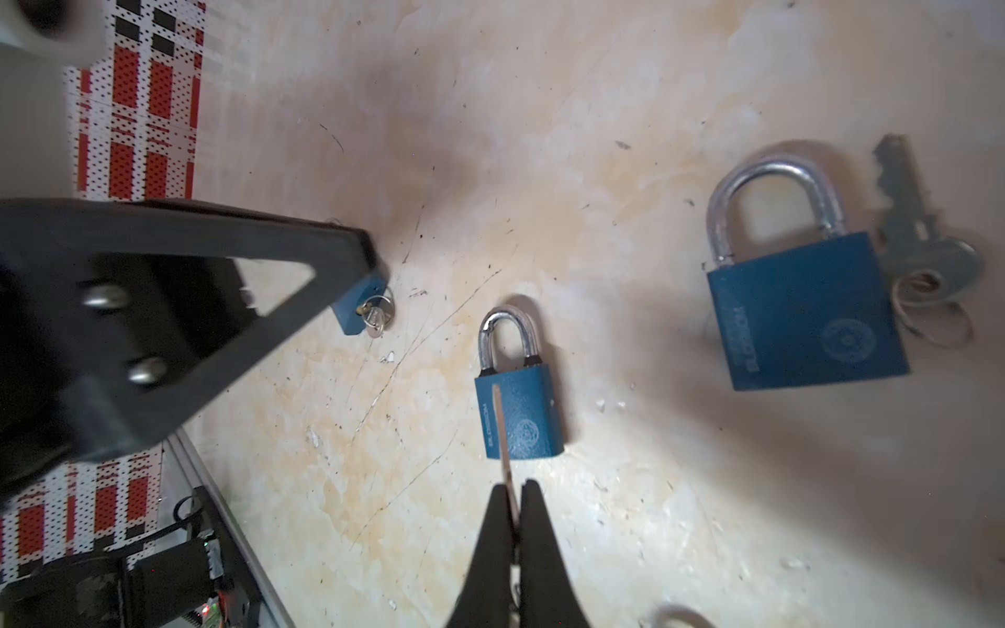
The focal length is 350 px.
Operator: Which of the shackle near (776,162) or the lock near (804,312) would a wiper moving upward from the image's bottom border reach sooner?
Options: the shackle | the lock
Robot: the lock
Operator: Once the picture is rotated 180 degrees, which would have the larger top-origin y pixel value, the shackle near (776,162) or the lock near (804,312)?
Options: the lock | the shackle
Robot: the shackle
